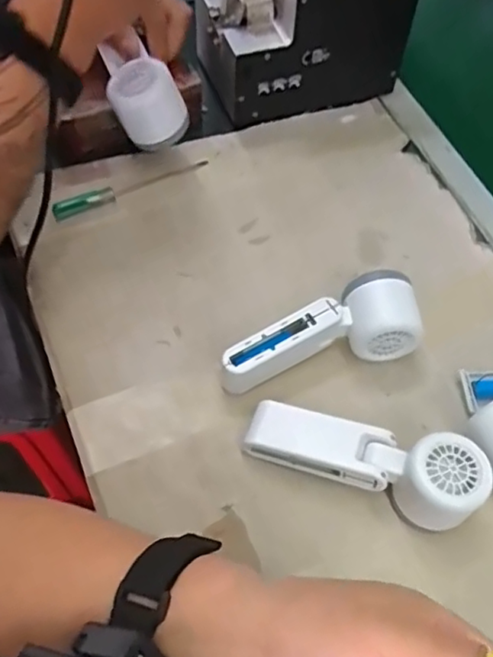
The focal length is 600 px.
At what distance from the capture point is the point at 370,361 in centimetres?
48.0

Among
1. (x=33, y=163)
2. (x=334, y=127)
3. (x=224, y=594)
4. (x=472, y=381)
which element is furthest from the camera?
(x=334, y=127)

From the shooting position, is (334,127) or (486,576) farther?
(334,127)

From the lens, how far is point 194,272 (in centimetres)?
51.6

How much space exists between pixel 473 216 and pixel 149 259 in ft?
0.996

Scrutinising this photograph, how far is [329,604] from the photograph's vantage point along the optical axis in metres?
0.233

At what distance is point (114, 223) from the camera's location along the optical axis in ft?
1.776

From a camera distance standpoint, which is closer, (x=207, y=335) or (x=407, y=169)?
(x=207, y=335)

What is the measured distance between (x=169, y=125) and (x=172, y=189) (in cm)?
5.7

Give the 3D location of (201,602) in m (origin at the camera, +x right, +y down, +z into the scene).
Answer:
(-0.019, 0.119, 0.249)

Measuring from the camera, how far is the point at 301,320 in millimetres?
451

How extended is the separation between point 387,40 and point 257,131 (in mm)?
146

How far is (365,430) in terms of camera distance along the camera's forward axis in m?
0.411

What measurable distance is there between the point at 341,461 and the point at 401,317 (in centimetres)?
11.7

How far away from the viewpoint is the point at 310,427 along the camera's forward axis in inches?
16.39

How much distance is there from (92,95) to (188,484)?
0.378 m

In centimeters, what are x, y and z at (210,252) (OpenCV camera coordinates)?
(-3.1, -6.4, 53.1)

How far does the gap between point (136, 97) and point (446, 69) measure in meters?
1.963

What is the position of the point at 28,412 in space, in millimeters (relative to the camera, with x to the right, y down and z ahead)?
(-238, 94, 660)

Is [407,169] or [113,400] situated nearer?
[113,400]

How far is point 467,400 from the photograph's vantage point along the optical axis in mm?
471

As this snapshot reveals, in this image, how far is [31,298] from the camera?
1.666 feet

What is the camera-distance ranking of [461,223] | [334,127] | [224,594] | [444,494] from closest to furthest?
[224,594] < [444,494] < [461,223] < [334,127]
